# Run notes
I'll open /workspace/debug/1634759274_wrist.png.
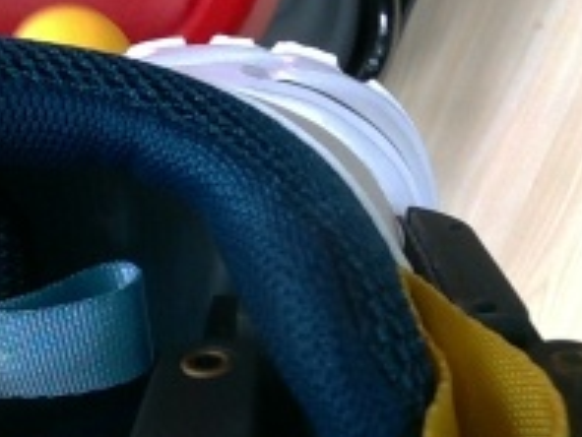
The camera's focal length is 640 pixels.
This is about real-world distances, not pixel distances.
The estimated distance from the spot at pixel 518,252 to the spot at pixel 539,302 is four centimetres.
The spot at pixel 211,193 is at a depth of seven centimetres.
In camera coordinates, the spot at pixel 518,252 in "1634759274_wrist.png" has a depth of forty-six centimetres.
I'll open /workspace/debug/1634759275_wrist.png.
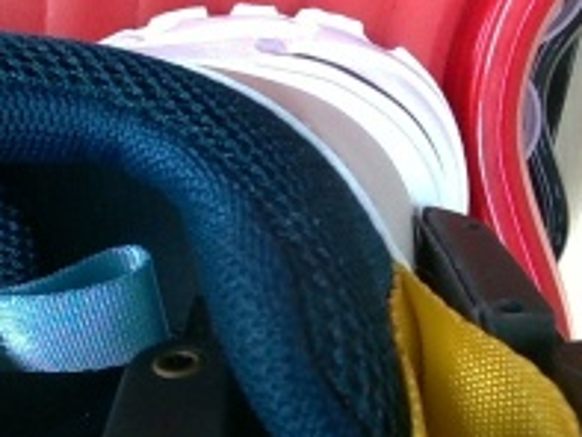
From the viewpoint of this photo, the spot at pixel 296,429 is seven centimetres away.
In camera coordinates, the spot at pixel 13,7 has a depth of fifteen centimetres.
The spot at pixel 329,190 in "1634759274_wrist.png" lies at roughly eight centimetres from the camera.
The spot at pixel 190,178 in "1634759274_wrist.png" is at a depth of eight centimetres.
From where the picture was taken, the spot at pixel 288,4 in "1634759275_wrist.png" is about fifteen centimetres away.
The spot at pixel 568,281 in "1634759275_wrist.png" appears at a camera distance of forty-five centimetres.
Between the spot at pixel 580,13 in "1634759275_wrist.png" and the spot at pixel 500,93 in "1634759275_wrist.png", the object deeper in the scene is the spot at pixel 580,13 in "1634759275_wrist.png".
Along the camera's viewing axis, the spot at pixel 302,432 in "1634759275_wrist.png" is seven centimetres out.
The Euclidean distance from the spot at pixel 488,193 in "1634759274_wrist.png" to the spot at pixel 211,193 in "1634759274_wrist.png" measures forty-two centimetres.
